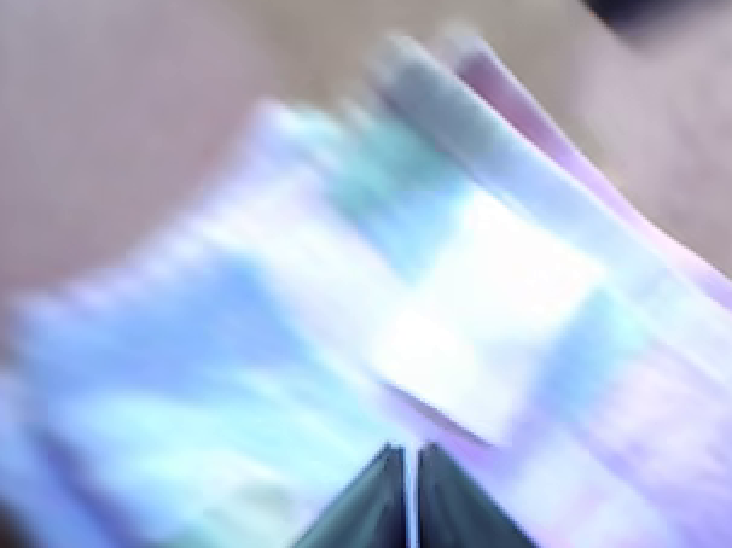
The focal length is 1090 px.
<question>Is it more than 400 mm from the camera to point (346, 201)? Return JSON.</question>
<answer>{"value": false}</answer>
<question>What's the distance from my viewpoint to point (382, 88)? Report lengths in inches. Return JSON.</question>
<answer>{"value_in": 10.3}</answer>
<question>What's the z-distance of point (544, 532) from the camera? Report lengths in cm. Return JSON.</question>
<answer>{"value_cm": 21.3}</answer>
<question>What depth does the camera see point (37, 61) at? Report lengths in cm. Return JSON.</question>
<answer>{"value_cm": 24.7}</answer>
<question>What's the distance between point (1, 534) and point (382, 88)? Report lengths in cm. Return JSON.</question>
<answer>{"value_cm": 13.1}</answer>
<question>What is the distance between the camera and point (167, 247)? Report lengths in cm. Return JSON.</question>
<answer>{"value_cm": 22.8}</answer>
